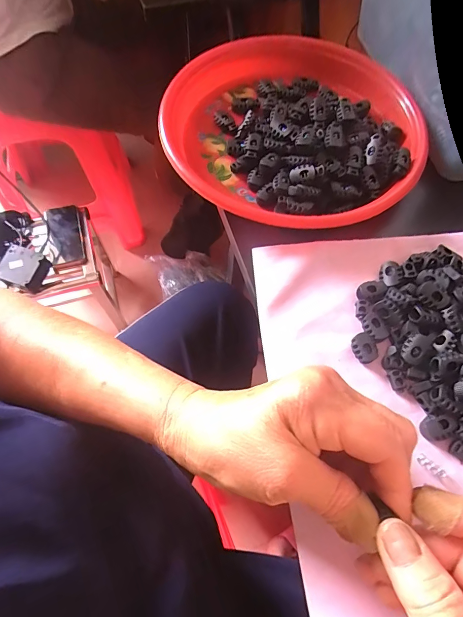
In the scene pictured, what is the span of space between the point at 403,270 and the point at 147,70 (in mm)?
810

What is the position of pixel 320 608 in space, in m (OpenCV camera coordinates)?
(0.053, 0.178, 0.211)

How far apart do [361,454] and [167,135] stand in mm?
291

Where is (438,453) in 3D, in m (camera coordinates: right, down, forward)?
(0.138, 0.096, 0.238)

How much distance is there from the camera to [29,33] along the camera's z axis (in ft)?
2.17

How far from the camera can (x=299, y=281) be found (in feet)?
0.94

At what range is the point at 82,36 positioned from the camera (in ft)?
2.31

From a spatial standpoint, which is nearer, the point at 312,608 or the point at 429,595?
the point at 429,595

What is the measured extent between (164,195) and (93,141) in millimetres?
350

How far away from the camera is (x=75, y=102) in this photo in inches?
32.61

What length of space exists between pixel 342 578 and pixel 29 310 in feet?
0.90

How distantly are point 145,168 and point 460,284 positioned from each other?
1283 millimetres

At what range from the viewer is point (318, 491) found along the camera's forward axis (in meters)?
0.17

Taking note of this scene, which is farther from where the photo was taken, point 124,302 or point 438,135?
point 124,302

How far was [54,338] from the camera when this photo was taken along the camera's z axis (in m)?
0.25

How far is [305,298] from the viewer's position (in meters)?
0.28

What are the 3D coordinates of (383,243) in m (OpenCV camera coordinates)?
(0.127, -0.055, 0.303)

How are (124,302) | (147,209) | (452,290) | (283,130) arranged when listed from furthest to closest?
(147,209) → (124,302) → (283,130) → (452,290)

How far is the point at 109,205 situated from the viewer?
3.429 feet

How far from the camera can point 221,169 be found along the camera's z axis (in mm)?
335

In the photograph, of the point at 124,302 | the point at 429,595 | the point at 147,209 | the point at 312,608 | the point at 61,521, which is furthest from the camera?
the point at 147,209

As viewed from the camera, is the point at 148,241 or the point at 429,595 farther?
the point at 148,241

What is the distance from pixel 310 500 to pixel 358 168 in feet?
0.85
